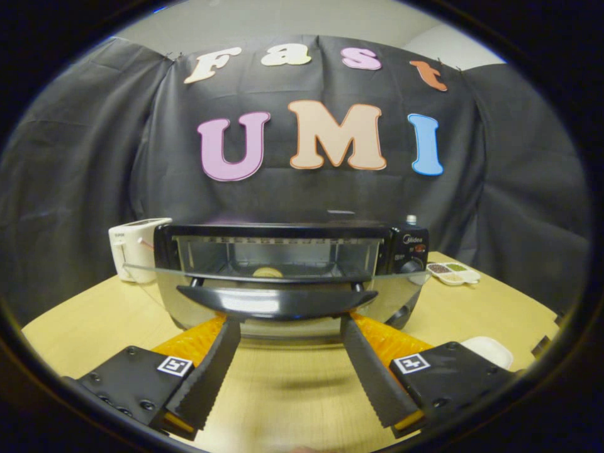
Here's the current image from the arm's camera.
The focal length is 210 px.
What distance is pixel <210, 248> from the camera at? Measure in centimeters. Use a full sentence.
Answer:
In camera coordinates, pixel <210, 248> has a depth of 32.1 centimeters.
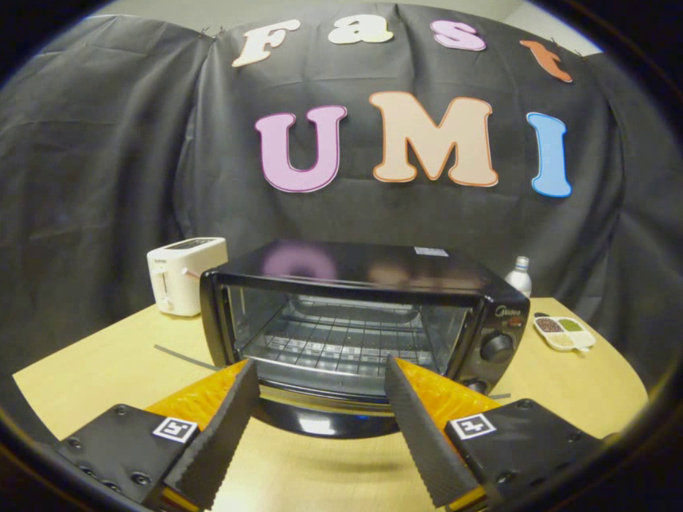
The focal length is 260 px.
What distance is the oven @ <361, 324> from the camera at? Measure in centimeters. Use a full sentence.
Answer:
In camera coordinates, the oven @ <361, 324> has a depth of 43.0 centimeters.
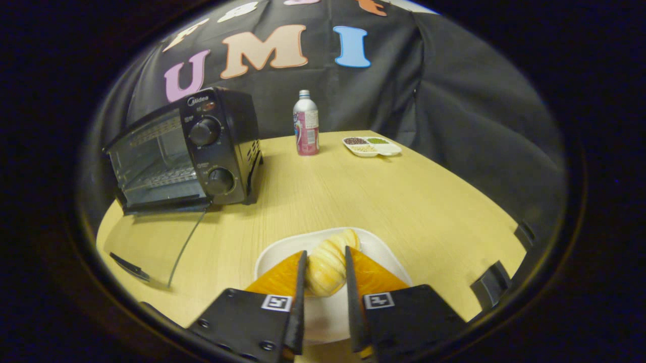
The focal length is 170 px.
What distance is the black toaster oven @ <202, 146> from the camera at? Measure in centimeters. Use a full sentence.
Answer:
In camera coordinates, the black toaster oven @ <202, 146> has a depth of 15.7 centimeters.
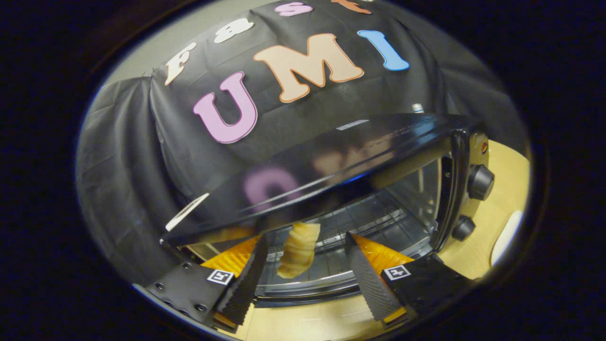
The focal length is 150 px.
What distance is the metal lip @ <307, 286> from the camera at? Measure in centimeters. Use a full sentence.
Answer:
In camera coordinates, the metal lip @ <307, 286> has a depth of 15.9 centimeters.
